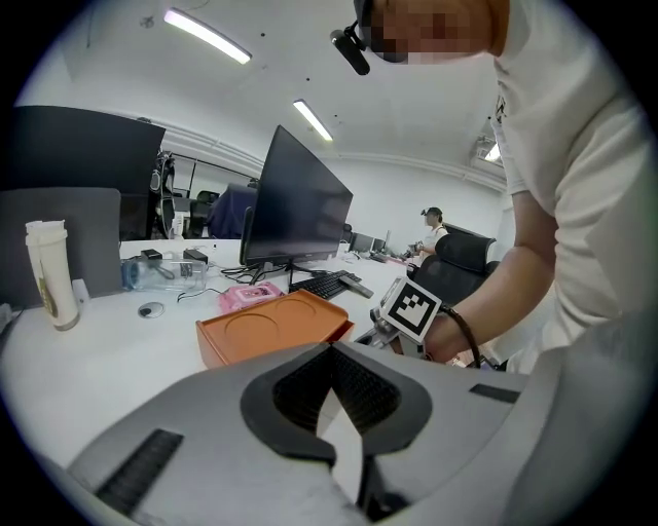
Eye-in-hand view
Input: Where along the depth axis is the box at (x=272, y=334), counting from the camera?
Output: 8.9 inches
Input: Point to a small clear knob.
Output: not in view
Input: Which has the larger depth value, point (x=404, y=343) or the dark monitor at (x=292, y=205)?
Output: the dark monitor at (x=292, y=205)
